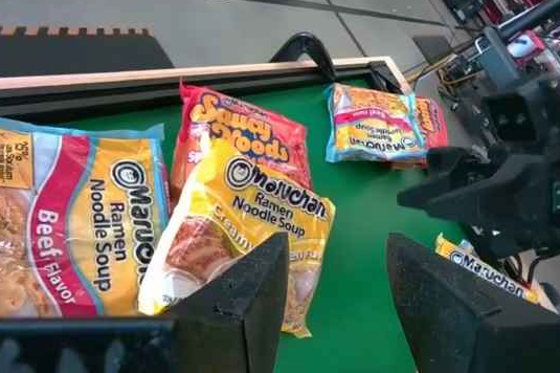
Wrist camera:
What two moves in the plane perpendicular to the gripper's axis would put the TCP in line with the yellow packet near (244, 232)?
5.4cm left, then 5.3cm down
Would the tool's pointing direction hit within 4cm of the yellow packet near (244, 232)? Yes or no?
no
